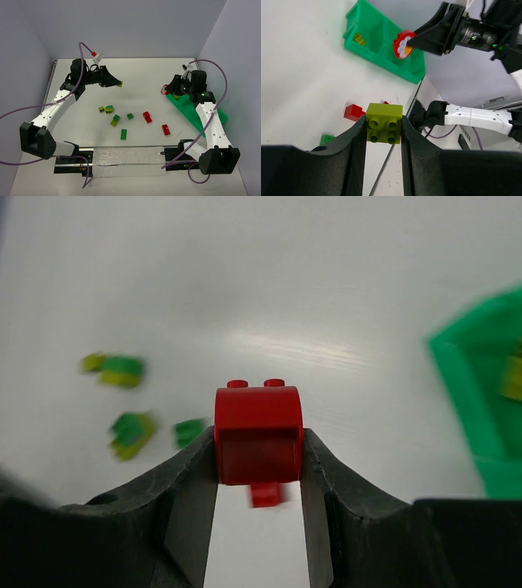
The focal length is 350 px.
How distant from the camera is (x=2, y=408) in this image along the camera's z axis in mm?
660

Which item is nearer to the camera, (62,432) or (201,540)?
(201,540)

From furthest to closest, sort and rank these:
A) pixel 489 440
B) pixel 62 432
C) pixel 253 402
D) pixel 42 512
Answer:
1. pixel 62 432
2. pixel 489 440
3. pixel 253 402
4. pixel 42 512

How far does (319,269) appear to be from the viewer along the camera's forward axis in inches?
14.59

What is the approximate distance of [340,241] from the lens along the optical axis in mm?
361

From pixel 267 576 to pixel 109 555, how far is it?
36.9 centimetres

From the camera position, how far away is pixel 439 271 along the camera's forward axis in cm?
31.3

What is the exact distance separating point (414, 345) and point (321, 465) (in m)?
0.261

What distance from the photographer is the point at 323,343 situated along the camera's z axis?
14.29 inches

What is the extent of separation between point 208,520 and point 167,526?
4.7 centimetres

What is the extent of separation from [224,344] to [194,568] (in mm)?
343

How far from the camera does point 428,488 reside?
306mm

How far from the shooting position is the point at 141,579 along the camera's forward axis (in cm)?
6.5

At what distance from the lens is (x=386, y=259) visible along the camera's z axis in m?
0.337

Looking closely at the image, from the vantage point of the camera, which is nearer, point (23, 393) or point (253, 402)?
point (253, 402)

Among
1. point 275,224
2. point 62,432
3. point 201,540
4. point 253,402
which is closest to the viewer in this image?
point 201,540

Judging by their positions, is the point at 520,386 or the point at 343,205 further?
the point at 343,205

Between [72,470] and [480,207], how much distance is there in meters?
0.614

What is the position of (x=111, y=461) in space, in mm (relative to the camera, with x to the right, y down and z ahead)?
(-214, 99, 508)

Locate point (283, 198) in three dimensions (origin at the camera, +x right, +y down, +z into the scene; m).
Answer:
(0.026, -0.221, 0.398)

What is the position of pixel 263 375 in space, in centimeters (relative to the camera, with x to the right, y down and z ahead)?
(0.3, -1.8, 39.5)

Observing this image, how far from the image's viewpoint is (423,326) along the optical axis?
1.038 ft

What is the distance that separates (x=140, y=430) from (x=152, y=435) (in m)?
0.030
